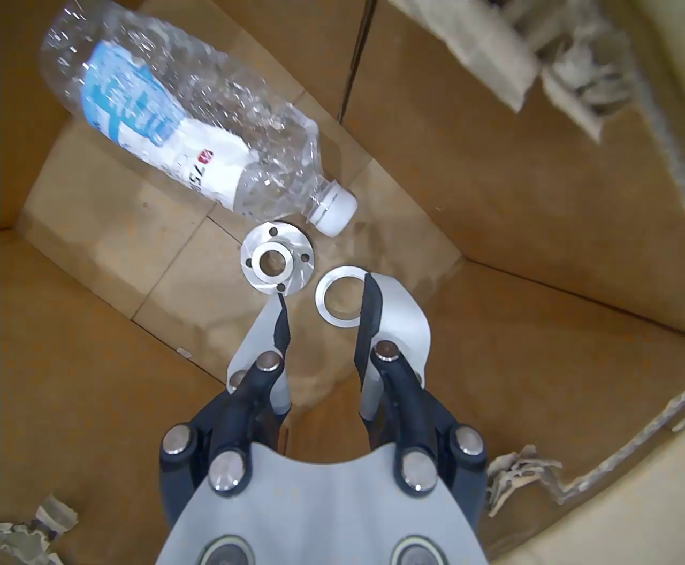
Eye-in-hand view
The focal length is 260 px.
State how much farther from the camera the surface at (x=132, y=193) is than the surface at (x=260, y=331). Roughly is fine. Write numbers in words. Nine centimetres
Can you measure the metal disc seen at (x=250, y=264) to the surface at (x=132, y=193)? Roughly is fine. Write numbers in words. Ten centimetres
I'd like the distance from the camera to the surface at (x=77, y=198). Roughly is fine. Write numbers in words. Eighteen centimetres
